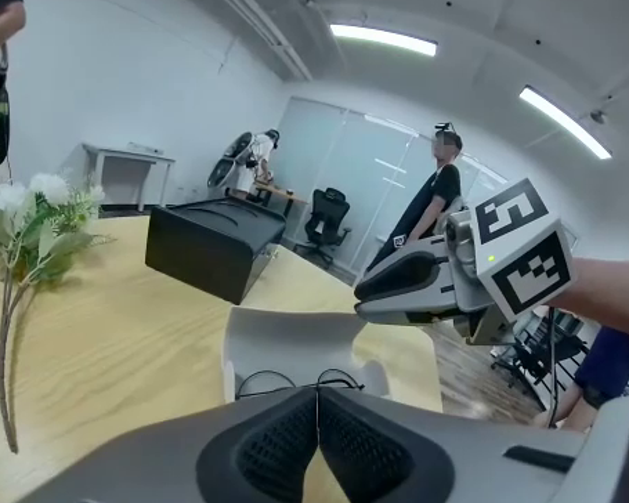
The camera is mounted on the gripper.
Tell me the distance between the surface at (373, 108) and the surface at (355, 216). I need it in centimeters. 190
how far away is the surface at (304, 149) from the camera in this shot
I need it in centimeters. 371
Where along the depth axis is the surface at (162, 178), counting from the camera? I need it in centimeters. 253
Please tell me whether the surface at (360, 108) or the surface at (210, 107) is farther from the camera. surface at (360, 108)
Straight-line distance, the surface at (360, 108) to the surface at (210, 107)? I need it in centimeters. 236
Based on this photo, what's the distance between the surface at (162, 178) and the surface at (296, 223)? I need it in centimeters. 219
At what distance from the camera does the surface at (355, 216) appear? I need it in centimeters. 349
